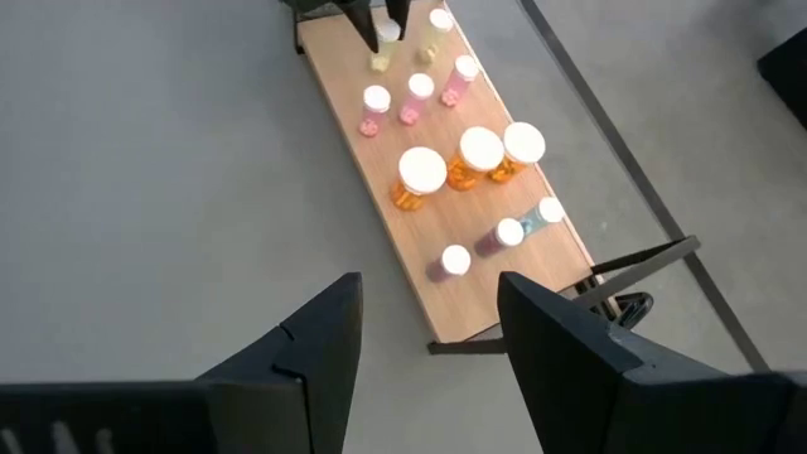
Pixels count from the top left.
width of the bottle at (x=477, y=158) = 3.7 cm.
